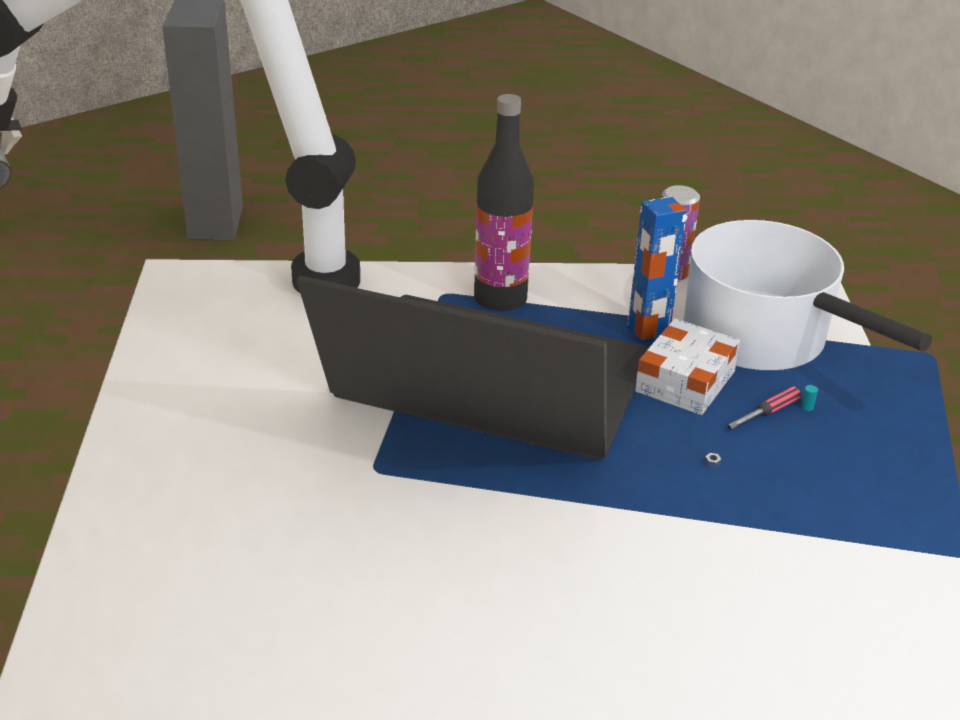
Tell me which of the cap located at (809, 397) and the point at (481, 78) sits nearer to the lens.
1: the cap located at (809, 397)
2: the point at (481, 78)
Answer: 1
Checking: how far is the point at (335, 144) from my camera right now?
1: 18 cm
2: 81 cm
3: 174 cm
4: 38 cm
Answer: 3
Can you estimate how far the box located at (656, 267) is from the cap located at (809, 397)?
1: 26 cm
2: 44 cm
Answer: 1
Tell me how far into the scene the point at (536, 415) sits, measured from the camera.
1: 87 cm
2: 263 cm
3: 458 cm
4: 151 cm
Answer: 4
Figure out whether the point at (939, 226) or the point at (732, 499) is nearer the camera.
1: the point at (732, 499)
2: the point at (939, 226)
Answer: 1
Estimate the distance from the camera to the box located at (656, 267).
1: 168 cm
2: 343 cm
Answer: 1
